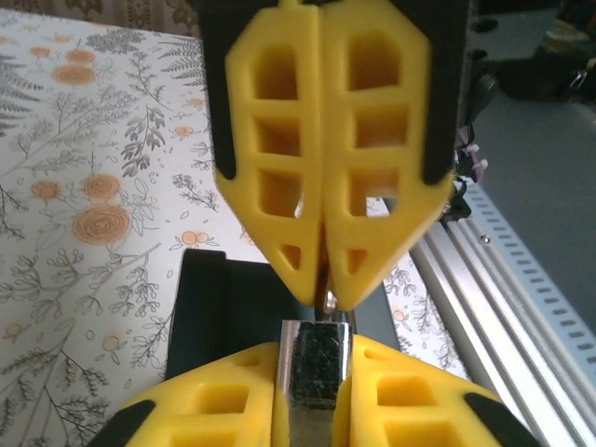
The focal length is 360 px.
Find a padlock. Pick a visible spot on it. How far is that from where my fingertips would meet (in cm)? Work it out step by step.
Where the fingertips would meet: pixel (308, 356), depth ≈ 9.4 cm
Padlock: pixel (317, 401), depth ≈ 7.2 cm
Ahead = object depth − fingertip depth = 7.2 − 9.4 = -2.2 cm
Right of the fingertips ≈ 0.1 cm
Down from the fingertips ≈ 0.1 cm
Total distance = √(ahead² + right² + down²) = √((-2.2)² + 0.1² + 0.1²) = 2.2 cm
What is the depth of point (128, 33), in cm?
47.3
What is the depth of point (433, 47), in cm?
6.1
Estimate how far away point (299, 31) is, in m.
0.067
